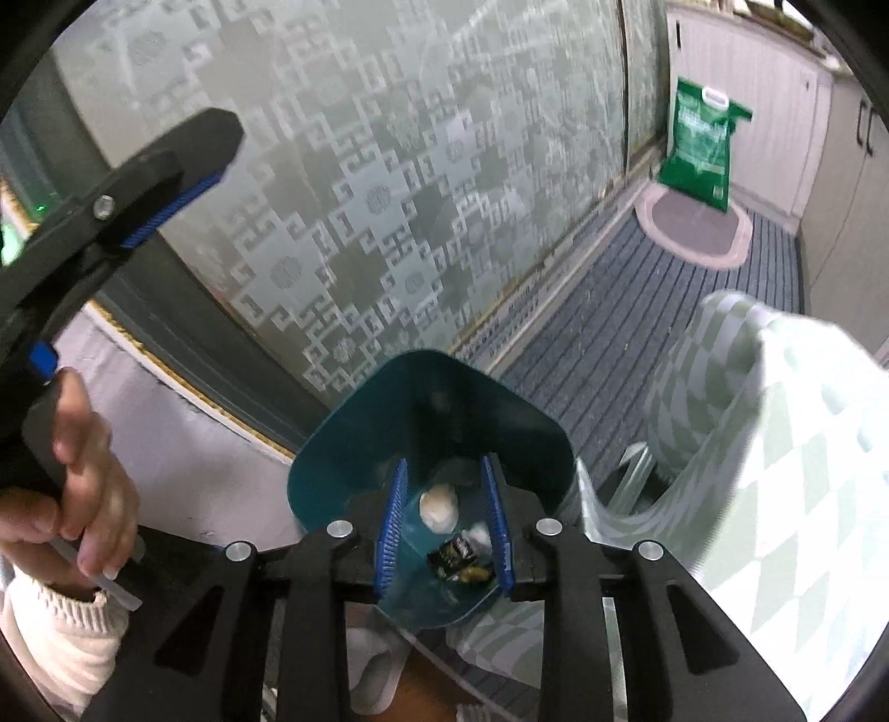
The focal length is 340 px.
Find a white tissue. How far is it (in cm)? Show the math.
Location: (439, 512)
Edge pixels: (419, 509), (458, 509)
Size in the image = 458 - 419 = 39 px
Actual size ≈ 6.2 cm
Distance from the camera = focal length * actual size / size in the image = 340 * 6.2 / 39 = 54.1 cm
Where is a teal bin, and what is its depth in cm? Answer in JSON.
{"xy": [427, 410], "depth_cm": 41.8}
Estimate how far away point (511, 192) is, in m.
0.420
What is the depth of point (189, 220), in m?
0.172
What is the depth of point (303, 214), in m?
0.240
